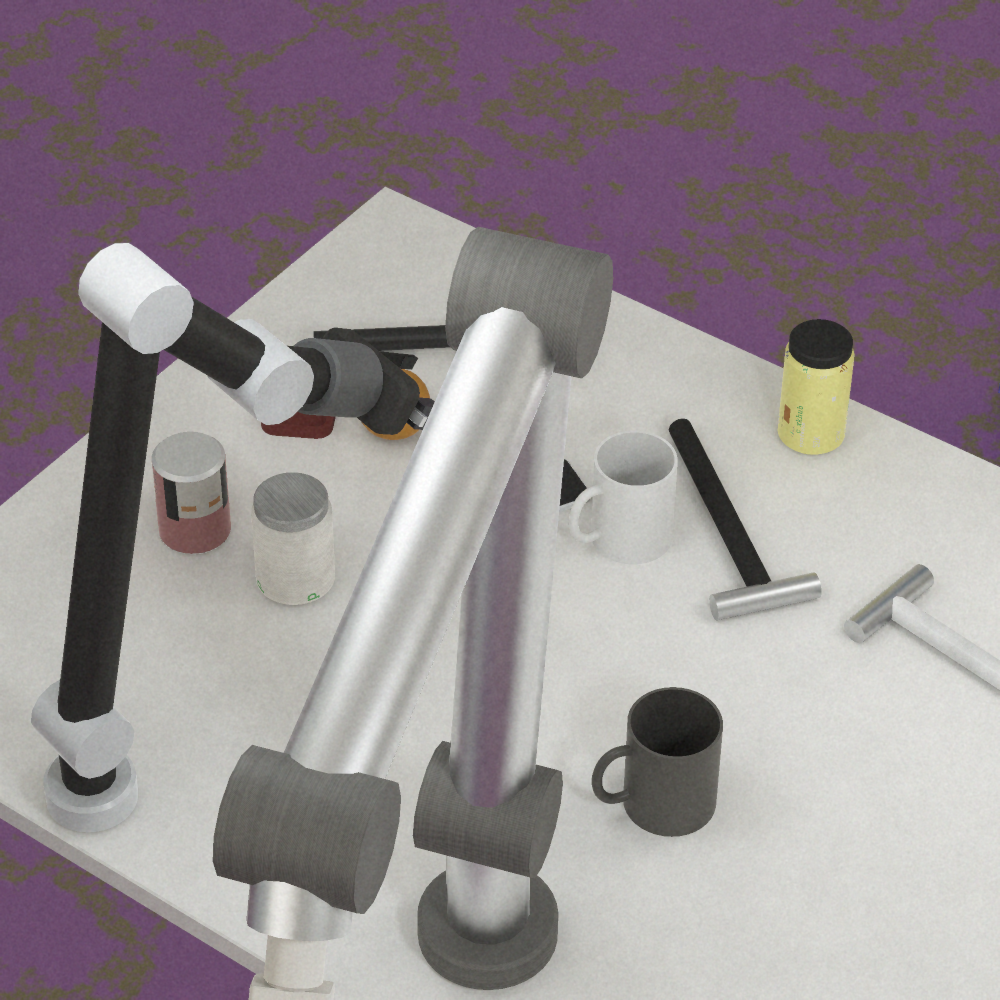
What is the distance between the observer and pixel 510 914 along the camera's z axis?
8.493 feet

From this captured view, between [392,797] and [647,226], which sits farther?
[647,226]

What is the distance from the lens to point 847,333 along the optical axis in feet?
10.015

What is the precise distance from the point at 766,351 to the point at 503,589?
7.634 feet

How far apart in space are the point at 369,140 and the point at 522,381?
288.2 centimetres

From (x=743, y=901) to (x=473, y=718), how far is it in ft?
1.292

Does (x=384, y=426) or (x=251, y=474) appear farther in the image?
(x=251, y=474)

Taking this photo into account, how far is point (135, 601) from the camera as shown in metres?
2.959

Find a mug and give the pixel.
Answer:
(668,762)

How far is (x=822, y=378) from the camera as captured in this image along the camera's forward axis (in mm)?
3037

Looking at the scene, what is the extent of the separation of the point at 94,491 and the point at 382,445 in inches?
25.47

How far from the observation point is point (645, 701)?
8.946 feet

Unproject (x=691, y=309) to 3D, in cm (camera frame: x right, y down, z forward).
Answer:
(30.6, -30.5, 470.5)

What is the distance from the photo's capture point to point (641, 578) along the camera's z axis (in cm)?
298.7

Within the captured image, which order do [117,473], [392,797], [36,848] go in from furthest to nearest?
[36,848] > [117,473] > [392,797]

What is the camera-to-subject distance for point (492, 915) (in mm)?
2581

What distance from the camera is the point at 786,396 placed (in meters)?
3.082

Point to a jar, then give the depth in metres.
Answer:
(816,387), 3.046 metres

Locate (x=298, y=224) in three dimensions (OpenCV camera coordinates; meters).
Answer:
(-0.333, -0.455, 4.853)
